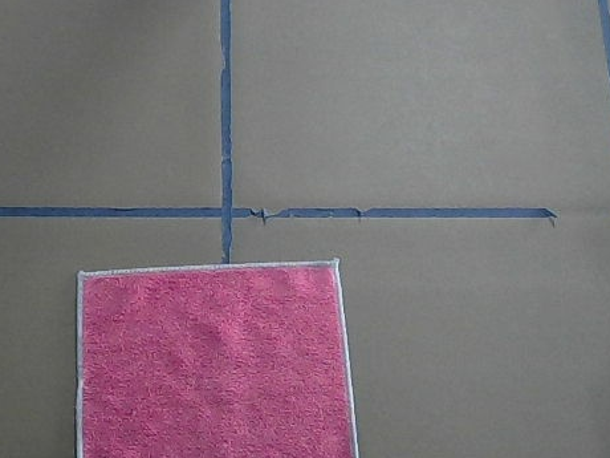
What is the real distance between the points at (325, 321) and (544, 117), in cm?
32.0
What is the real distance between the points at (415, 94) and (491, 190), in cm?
12.8
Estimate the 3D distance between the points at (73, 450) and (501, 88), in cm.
55.7
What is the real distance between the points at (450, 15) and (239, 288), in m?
0.389
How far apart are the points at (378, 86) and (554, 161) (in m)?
0.192
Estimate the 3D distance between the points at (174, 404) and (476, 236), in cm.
33.1
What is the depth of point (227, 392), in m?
0.828
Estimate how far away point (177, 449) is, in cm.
81.3
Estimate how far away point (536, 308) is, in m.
0.863
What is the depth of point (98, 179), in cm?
90.7
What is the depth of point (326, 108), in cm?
94.0
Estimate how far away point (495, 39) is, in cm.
97.4
